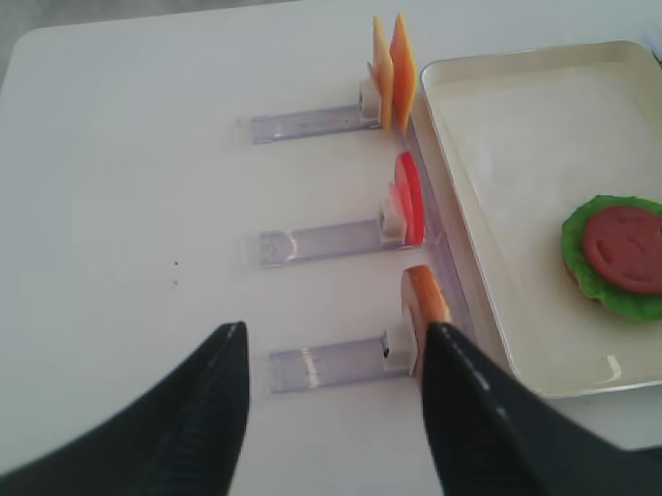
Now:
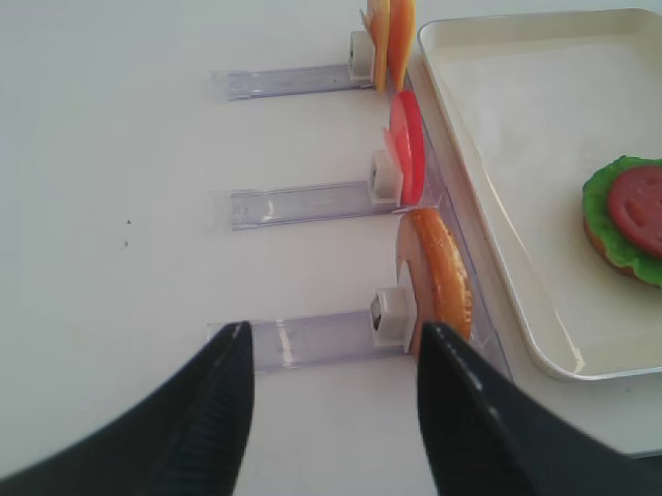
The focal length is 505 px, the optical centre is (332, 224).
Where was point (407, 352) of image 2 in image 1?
[411, 375]
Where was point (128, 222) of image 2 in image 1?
[175, 264]
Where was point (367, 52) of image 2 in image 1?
[374, 100]
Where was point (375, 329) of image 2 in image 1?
[385, 357]
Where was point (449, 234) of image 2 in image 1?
[441, 292]
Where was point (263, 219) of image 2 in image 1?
[288, 258]
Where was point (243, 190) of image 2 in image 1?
[270, 231]
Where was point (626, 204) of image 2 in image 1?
[598, 242]
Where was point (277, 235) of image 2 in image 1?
[301, 271]
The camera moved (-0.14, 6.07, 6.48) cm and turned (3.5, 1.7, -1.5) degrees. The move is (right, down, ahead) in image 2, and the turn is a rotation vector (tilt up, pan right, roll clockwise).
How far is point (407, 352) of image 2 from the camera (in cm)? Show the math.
Same point in image 1: (411, 375)
Lens distortion: small
Without the rotation = (411, 375) rotated by (-3.5, -1.7, 1.5) degrees = (393, 410)
Disparity in y = 410 - 352 = 58 px
Pixels from centre = 410 - 224 = 186 px
Depth = (focal length · move down - pixels from centre · move ahead) / disparity = (505 · 6.07 - 186 · 6.48) / 58 = (3065.35 - 1205.28) / 58 = 1860.07 / 58 = 32.1 cm
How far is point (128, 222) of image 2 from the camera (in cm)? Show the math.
Same point in image 1: (175, 264)
Lens distortion: small
Without the rotation = (175, 264) rotated by (-3.5, -1.7, 1.5) degrees = (156, 291)
Disparity in y = 291 - 222 = 69 px
Pixels from centre = 291 - 224 = 67 px
Depth = (focal length · move down - pixels from centre · move ahead) / disparity = (505 · 6.07 - 67 · 6.48) / 69 = (3065.35 - 434.16) / 69 = 2631.19 / 69 = 38.1 cm
